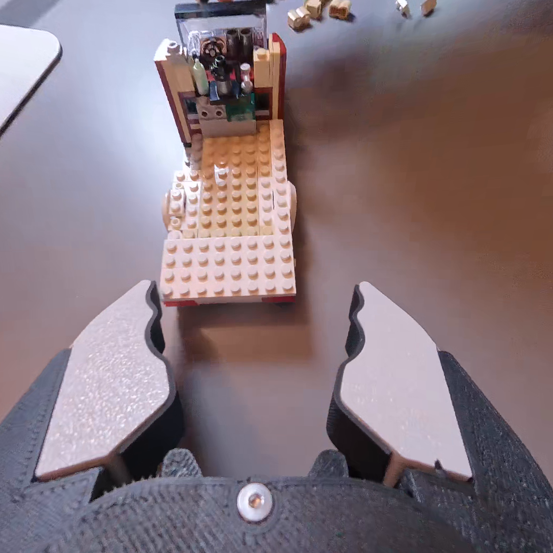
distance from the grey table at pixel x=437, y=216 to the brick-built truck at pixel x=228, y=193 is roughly 12.2 centimetres
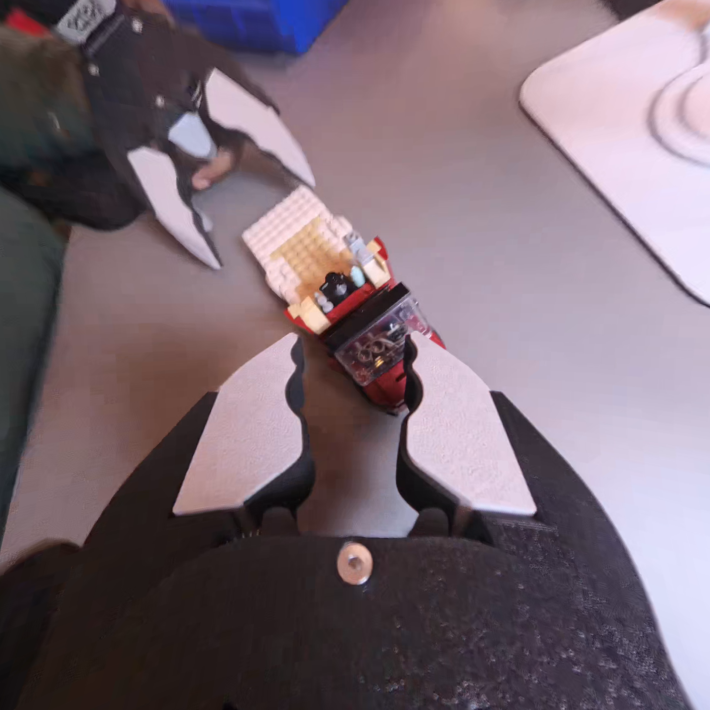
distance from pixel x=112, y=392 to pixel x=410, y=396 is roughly 27.7 centimetres
